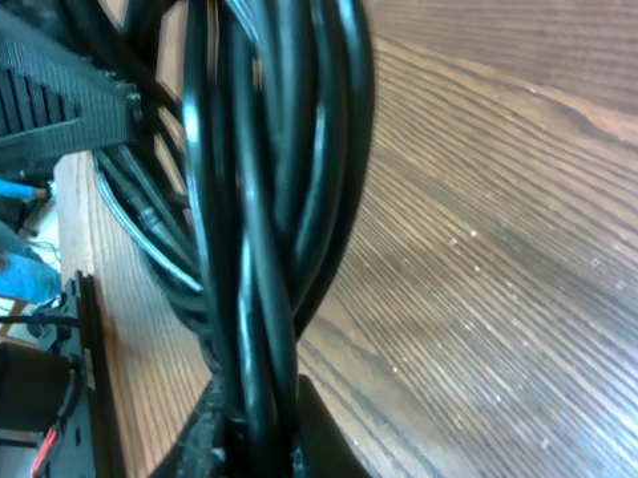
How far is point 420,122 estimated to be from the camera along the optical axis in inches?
11.18

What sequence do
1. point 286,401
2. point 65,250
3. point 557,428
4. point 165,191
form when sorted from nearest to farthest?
point 286,401 → point 165,191 → point 557,428 → point 65,250

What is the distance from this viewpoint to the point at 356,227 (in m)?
0.277

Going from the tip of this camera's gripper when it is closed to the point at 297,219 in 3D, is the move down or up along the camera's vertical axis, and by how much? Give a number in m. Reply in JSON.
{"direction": "up", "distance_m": 0.038}

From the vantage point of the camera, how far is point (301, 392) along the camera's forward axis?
80 mm

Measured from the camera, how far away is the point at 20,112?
0.121m

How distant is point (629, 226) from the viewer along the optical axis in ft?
0.636

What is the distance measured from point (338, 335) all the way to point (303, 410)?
17.9 centimetres

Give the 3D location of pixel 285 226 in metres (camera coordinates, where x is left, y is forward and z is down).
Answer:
(0.006, 0.076, -0.002)

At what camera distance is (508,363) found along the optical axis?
0.645ft

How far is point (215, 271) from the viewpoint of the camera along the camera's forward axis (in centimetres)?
7.6

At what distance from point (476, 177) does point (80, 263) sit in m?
0.460

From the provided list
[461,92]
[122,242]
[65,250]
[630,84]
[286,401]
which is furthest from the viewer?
[65,250]

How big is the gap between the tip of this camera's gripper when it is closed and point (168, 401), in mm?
250

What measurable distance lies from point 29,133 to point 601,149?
23.7cm

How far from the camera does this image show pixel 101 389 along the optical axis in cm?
34.5

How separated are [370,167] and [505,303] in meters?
0.126

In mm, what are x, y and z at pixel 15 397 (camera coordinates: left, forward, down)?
(222, 293, 117)

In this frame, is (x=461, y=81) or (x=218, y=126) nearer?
(x=218, y=126)

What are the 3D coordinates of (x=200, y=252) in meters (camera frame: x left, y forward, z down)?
(0.021, 0.075, 0.002)

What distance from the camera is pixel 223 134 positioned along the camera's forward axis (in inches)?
2.99

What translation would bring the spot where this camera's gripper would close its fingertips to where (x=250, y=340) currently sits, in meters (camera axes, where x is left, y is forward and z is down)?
(0.002, -0.021, -0.017)

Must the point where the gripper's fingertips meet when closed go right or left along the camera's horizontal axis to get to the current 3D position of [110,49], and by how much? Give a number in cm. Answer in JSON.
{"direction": "left", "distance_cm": 4.6}

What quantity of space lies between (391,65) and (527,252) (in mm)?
181

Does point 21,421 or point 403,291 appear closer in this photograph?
point 403,291

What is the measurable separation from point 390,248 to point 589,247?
95 mm
